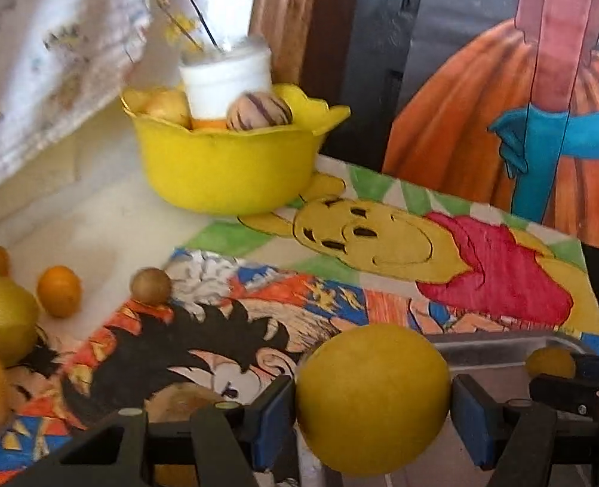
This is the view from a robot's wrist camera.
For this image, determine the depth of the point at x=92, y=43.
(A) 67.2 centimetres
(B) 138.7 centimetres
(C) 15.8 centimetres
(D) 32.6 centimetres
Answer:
D
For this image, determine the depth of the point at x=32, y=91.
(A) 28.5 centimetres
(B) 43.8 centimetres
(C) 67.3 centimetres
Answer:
A
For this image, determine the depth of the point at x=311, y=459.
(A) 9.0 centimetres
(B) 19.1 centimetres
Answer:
B
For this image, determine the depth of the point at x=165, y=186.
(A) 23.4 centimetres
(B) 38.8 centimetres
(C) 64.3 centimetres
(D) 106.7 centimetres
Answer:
B
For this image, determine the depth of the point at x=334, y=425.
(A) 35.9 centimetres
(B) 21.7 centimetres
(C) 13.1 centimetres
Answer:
C
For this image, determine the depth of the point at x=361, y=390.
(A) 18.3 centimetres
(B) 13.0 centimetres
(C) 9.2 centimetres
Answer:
B
